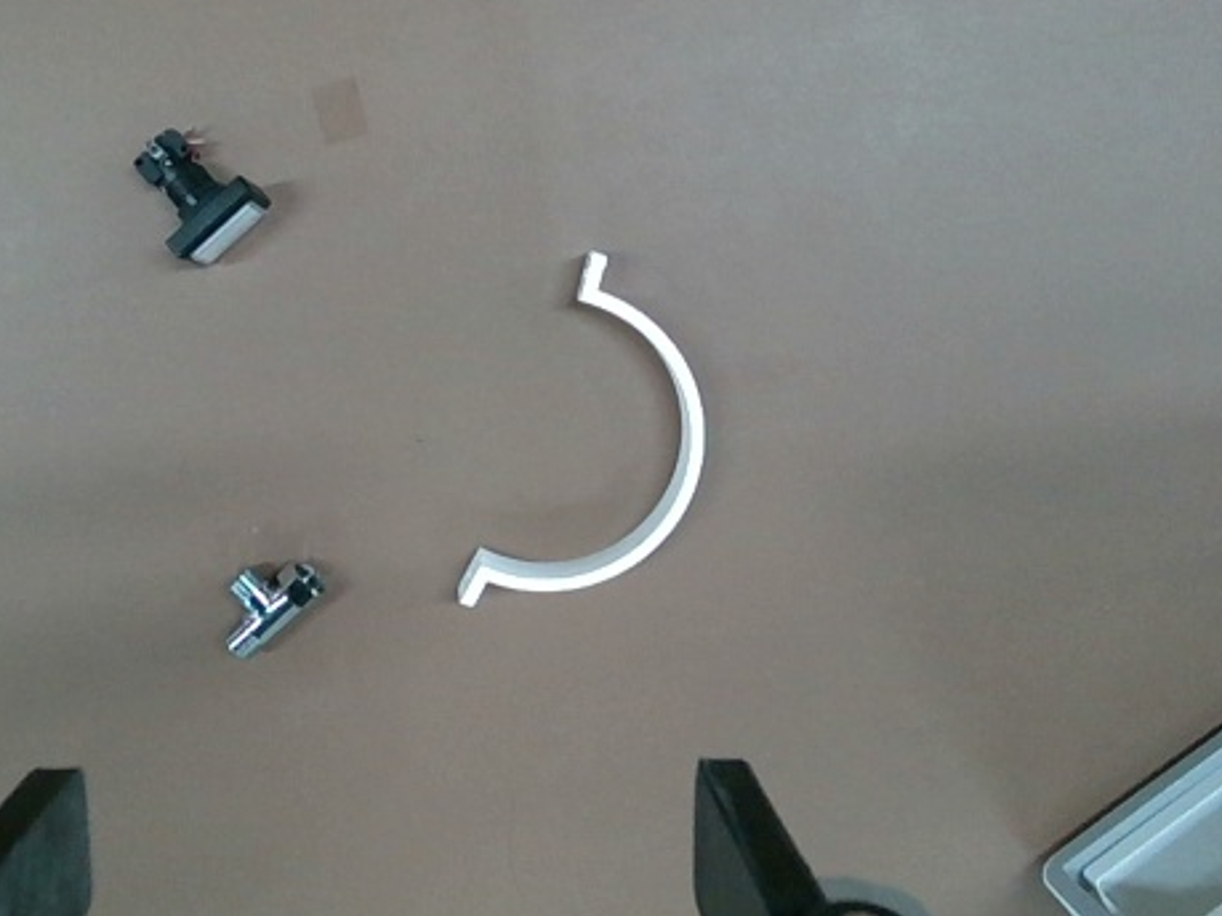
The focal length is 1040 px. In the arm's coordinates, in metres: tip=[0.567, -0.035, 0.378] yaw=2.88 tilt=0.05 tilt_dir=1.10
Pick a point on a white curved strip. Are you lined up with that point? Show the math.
White curved strip: pixel (491, 571)
Spot straight below the gripper: (450, 412)
Error right in the picture ~ 0.020 m
Error up in the picture ~ -0.081 m
Picture right, in the arm's axes = (cos(yaw), sin(yaw)) = (cos(2.88), sin(2.88)) = (-0.966, 0.259)
Picture up, in the arm's axes = (-sin(yaw), cos(yaw)) = (-0.259, -0.966)
Move = error right * picture right + error up * picture up = 0.020 * (-0.966, 0.259) + (-0.081) * (-0.259, -0.966) = (0.002, 0.083) m
Target = tip + move = (0.567, -0.035) + (0.002, 0.083) = (0.569, 0.048) m
Length of the move = sqrt(0.002**2 + 0.083**2) = 0.083 m
Lined up (within 0.02 m)? 0.083 >= 0.02, so no
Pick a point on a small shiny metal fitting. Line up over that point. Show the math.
Small shiny metal fitting: pixel (272, 605)
Spot straight below the gripper: (450, 412)
Error right in the picture ~ -0.095 m
Error up in the picture ~ -0.097 m
Picture right, in the arm's axes = (cos(yaw), sin(yaw)) = (cos(2.88), sin(2.88)) = (-0.966, 0.259)
Picture up, in the arm's axes = (-sin(yaw), cos(yaw)) = (-0.259, -0.966)
Move = error right * picture right + error up * picture up = -0.095 * (-0.966, 0.259) + (-0.097) * (-0.259, -0.966) = (0.117, 0.069) m
Target = tip + move = (0.567, -0.035) + (0.117, 0.069) = (0.684, 0.034) m
Length of the move = sqrt(0.117**2 + 0.069**2) = 0.136 m
Lined up before the move (within 0.02 m)? 0.136 >= 0.02, so no
